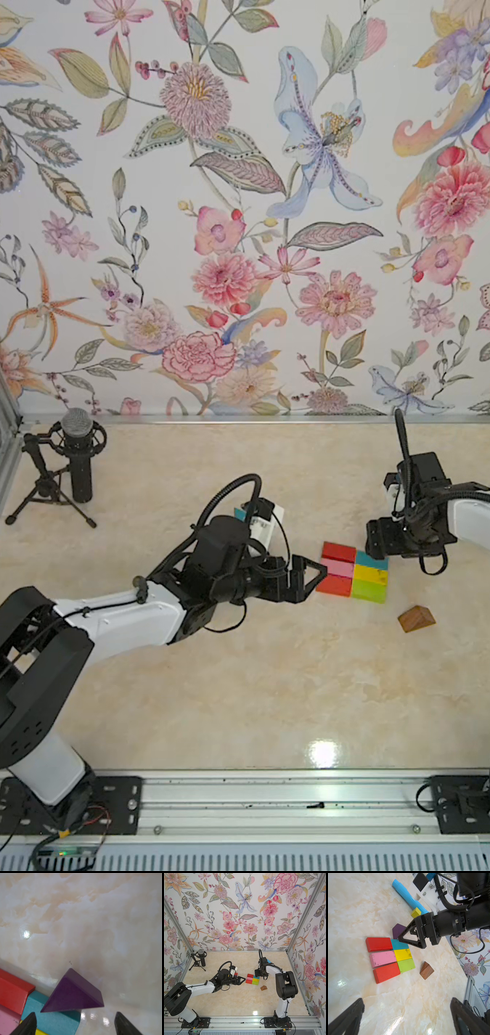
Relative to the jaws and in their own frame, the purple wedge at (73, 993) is 0.1 inches to the left, 1.0 inches up and 0.1 inches forward.
